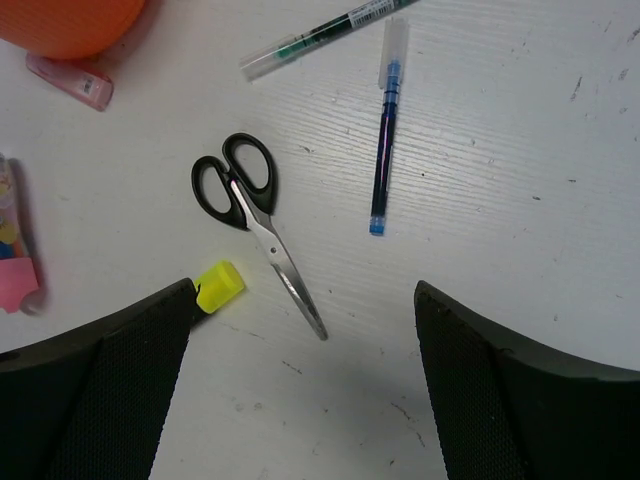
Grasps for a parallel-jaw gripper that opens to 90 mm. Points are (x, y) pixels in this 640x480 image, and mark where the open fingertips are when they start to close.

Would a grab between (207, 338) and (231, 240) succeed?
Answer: Yes

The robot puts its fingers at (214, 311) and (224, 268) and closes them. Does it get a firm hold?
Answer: No

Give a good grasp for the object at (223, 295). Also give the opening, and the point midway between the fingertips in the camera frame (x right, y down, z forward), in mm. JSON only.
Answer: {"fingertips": [[199, 261], [235, 315]], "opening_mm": 49, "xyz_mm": [-76, 31, 288]}

